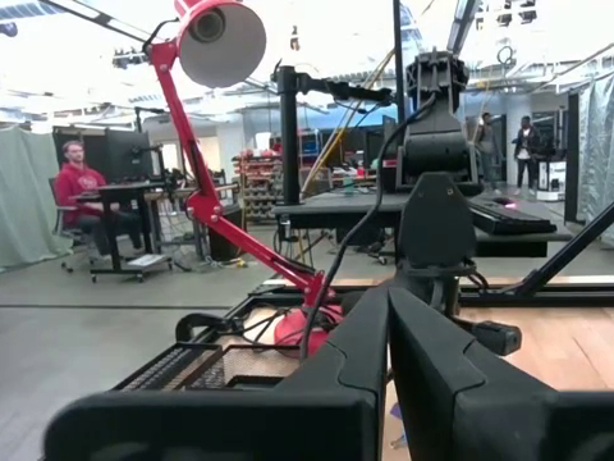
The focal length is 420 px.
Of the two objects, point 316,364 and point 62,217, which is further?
point 62,217

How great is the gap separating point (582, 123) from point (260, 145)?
318.2 centimetres

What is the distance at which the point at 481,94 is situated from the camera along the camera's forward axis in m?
4.134

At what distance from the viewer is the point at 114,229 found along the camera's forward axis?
371.7cm

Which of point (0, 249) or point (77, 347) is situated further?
point (0, 249)

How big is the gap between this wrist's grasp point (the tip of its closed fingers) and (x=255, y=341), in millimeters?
561

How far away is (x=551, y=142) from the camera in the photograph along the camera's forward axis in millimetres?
3897

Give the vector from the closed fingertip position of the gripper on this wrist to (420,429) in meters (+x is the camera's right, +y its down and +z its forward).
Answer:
(-0.001, 0.016, -0.035)

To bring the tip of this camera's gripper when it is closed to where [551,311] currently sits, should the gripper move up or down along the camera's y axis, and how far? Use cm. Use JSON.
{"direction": "down", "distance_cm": 11.3}

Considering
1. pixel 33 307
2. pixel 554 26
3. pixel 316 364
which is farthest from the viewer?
pixel 554 26

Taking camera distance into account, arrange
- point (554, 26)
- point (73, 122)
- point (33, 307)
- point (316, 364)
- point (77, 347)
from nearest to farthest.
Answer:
point (316, 364), point (77, 347), point (33, 307), point (554, 26), point (73, 122)

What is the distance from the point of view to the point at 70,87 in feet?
15.073

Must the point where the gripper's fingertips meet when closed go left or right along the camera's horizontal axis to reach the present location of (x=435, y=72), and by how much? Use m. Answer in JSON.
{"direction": "right", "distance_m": 0.103}

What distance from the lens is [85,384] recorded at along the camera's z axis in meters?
1.987

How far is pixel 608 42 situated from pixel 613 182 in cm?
146.5

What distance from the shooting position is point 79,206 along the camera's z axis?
3717 mm

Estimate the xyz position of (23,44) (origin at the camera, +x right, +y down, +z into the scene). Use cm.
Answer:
(-269.5, -178.3, 424.6)

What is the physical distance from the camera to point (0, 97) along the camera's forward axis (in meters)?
4.329

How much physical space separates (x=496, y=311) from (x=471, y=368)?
2.190 feet

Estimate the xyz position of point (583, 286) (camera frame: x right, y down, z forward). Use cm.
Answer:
(49.6, 10.0, 69.1)

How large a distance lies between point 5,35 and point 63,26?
18.75 inches

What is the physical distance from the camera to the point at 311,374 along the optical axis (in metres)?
0.062

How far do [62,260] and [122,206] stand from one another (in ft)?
3.148

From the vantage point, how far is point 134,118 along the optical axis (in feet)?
15.761

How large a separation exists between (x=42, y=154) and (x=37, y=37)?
3.703 feet

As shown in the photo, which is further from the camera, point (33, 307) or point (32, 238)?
point (32, 238)

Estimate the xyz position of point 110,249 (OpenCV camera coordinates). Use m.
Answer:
(-1.653, 0.158, 3.687)
